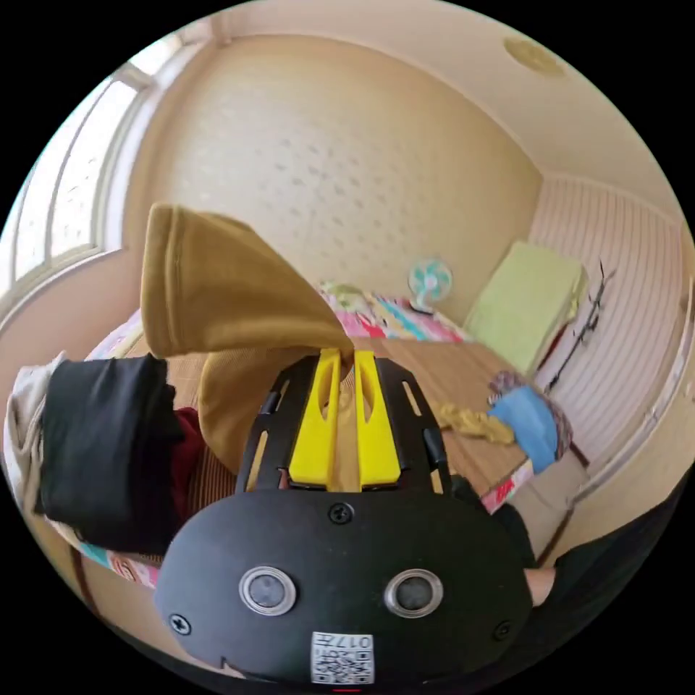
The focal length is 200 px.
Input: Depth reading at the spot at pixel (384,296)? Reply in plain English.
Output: Its depth is about 1.71 metres.
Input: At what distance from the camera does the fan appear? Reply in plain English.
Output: About 1.47 metres from the camera.
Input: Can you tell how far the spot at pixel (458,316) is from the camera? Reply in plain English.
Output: It's roughly 2.15 metres from the lens.
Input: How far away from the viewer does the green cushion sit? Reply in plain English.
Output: Around 1.58 metres.
